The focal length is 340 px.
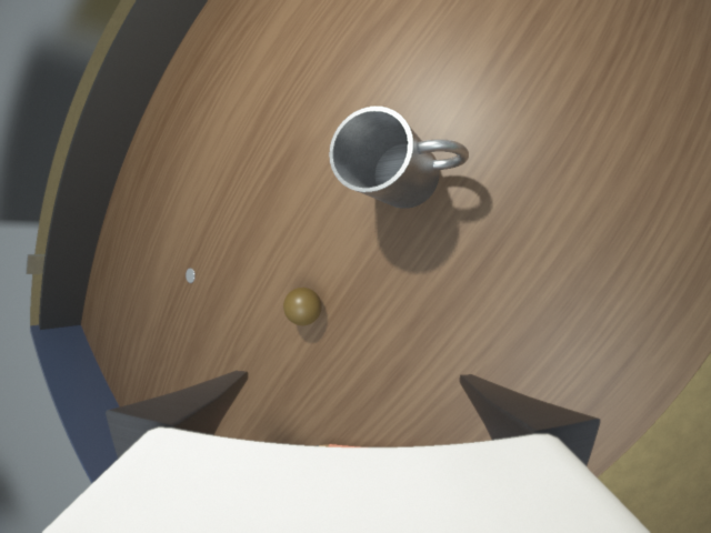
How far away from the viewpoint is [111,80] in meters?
0.478

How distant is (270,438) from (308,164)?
37.1 cm

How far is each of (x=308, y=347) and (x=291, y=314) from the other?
0.062 metres

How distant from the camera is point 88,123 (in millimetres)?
495

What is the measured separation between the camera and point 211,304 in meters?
0.476

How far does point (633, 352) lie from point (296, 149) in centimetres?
43.6

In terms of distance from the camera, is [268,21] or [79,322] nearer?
[268,21]

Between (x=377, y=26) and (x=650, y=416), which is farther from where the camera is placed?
(x=377, y=26)

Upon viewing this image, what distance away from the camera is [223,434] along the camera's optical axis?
1.574 ft

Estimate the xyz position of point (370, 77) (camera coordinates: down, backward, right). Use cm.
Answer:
(-22.0, -35.8, 1.7)

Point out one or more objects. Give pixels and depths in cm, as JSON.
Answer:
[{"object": "ball", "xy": [302, 307], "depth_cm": 35.5}, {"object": "mug", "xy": [382, 154], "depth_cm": 34.9}, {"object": "coin", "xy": [190, 275], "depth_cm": 49.5}]

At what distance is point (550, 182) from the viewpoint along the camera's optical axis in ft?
0.918

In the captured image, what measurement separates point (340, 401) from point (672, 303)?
0.374 metres

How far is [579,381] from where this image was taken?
0.268 m

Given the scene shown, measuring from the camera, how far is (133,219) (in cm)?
58.7

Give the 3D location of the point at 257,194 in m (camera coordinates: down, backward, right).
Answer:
(-0.094, -0.432, -0.129)

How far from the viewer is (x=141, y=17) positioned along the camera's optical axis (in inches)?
17.08

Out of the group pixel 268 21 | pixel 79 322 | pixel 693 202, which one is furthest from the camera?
pixel 79 322
